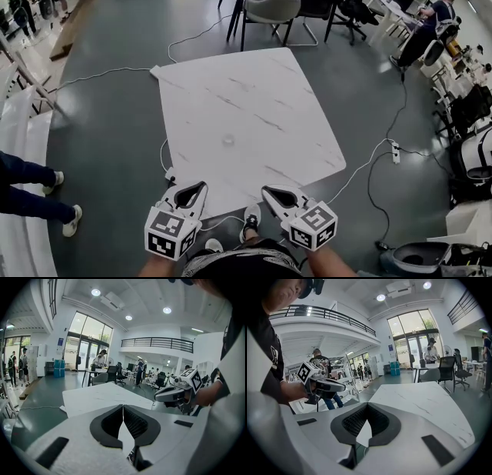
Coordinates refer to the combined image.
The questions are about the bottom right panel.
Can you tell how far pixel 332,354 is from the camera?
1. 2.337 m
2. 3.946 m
2

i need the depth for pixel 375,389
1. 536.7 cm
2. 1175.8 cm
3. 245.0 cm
3

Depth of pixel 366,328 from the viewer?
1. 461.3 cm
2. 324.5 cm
2

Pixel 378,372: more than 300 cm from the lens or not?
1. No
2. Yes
2

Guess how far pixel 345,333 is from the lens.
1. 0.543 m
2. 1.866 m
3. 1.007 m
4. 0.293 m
2

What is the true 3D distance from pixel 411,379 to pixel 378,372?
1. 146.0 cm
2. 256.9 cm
2

